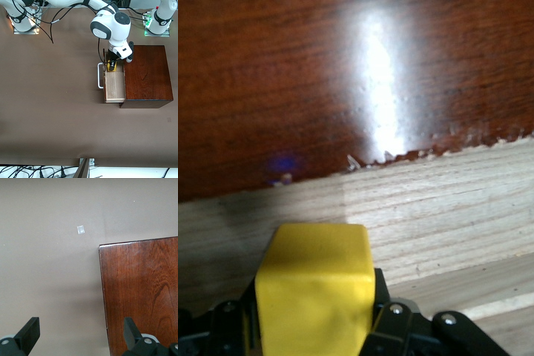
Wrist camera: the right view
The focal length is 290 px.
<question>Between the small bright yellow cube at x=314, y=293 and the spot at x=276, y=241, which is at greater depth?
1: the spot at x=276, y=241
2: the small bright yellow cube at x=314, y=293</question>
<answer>1</answer>
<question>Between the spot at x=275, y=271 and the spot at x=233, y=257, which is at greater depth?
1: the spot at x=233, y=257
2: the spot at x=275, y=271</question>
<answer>1</answer>
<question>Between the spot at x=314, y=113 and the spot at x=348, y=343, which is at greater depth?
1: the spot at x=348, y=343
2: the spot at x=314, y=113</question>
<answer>1</answer>
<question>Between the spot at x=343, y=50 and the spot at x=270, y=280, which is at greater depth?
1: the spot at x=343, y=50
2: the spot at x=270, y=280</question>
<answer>2</answer>
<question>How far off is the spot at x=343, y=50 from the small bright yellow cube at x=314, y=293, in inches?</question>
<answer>4 inches</answer>
